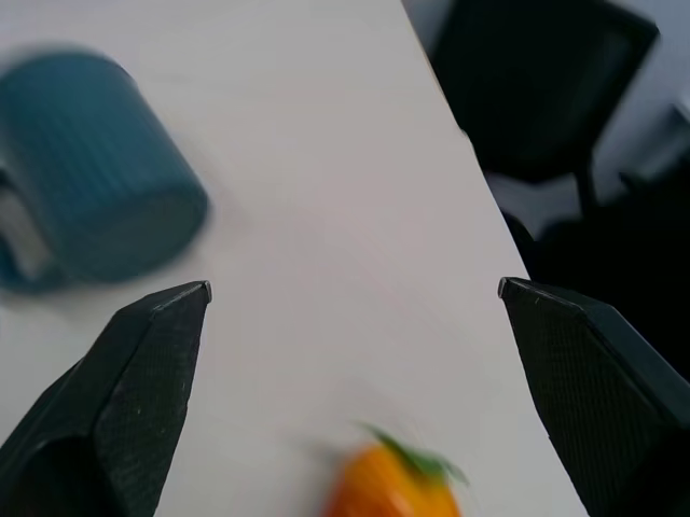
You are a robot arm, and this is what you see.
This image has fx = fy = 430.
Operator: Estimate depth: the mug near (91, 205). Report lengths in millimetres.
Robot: The camera is 176 mm from the mug near (91, 205).
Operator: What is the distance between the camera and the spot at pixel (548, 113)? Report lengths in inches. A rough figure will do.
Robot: Close to 35 in.
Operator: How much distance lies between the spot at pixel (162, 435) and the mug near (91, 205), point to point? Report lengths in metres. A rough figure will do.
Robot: The distance is about 0.14 m.
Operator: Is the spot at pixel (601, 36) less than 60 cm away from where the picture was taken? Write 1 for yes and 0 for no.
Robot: 0
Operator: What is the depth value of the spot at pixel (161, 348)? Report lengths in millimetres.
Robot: 74 mm, roughly.
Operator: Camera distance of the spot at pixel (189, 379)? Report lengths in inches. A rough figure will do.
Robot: I'd say 4 in.
